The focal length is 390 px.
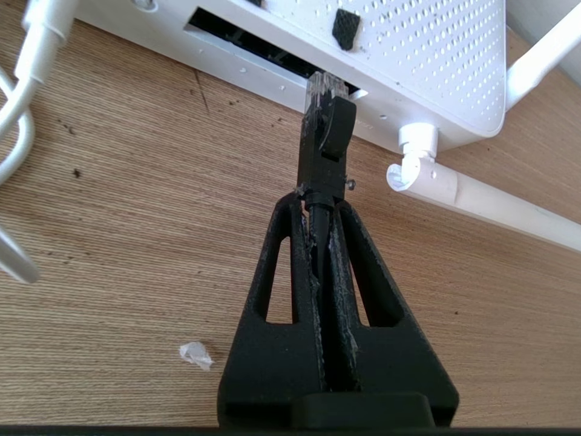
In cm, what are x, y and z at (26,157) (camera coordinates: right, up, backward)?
(-6.7, 1.5, -9.6)

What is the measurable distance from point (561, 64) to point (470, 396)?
0.252m

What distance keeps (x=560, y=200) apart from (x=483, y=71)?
0.166 meters

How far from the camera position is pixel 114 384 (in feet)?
0.331

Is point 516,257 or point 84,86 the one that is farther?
point 516,257

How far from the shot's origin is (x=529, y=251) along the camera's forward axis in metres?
0.233

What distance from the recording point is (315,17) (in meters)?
0.108

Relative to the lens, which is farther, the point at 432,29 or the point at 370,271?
the point at 432,29

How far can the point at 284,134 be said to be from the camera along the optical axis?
142 mm

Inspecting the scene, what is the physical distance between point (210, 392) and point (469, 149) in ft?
0.579

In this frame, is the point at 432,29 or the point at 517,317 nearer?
the point at 432,29

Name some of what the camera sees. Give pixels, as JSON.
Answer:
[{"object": "ethernet cable", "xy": [328, 86]}]

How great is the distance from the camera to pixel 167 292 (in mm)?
112

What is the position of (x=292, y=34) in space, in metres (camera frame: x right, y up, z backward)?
(0.000, 0.049, -0.105)

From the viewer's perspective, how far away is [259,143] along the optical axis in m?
0.136

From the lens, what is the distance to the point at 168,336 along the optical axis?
0.363 ft

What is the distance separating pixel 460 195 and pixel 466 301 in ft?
0.223

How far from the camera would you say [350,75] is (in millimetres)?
120
